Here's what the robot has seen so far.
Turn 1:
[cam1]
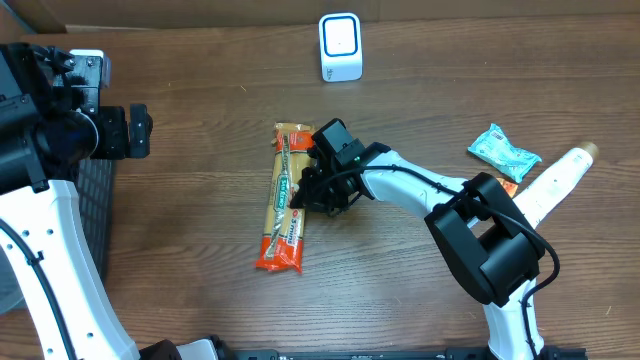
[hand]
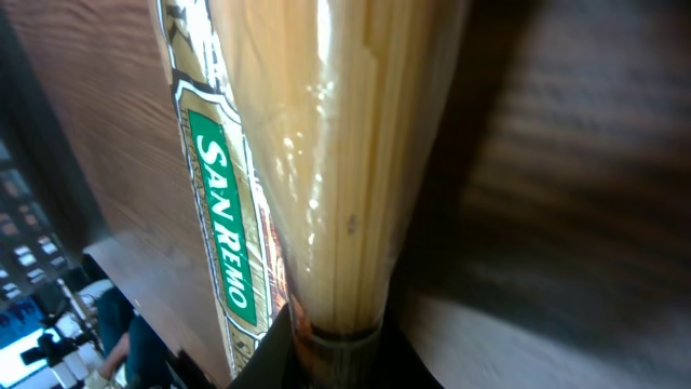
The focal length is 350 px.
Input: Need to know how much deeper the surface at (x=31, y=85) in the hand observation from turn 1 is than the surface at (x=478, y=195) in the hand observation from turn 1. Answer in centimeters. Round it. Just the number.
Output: 25
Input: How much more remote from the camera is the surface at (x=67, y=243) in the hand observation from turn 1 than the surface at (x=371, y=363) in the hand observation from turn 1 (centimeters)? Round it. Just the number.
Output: 30
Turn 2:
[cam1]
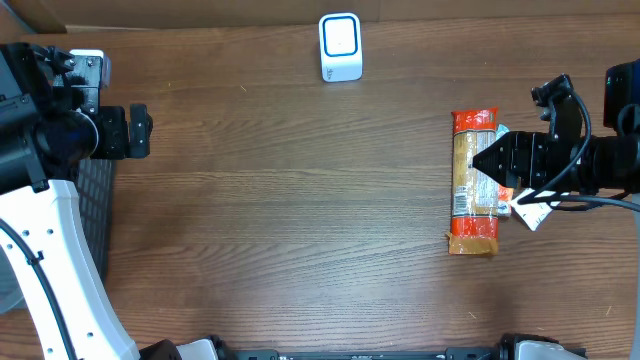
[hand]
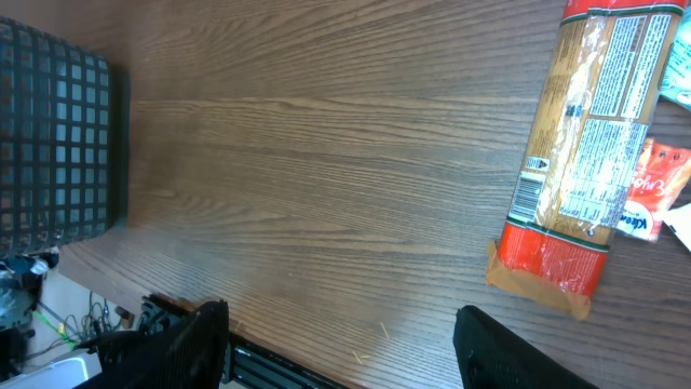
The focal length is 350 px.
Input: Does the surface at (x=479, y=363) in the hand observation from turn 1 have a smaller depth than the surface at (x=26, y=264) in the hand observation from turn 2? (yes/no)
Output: Yes
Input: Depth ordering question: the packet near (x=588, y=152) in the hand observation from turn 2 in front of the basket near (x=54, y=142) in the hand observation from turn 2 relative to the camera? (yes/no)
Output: Yes
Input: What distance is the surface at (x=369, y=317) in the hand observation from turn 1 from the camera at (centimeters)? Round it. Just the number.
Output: 7
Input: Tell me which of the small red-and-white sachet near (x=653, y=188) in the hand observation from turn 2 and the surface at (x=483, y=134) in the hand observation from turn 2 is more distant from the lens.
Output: surface at (x=483, y=134) in the hand observation from turn 2
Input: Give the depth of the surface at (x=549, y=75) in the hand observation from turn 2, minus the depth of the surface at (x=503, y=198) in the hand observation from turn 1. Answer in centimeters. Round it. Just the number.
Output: 24
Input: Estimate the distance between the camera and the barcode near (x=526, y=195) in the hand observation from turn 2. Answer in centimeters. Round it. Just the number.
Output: 31
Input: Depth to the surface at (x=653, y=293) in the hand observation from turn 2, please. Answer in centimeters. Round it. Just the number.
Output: 29
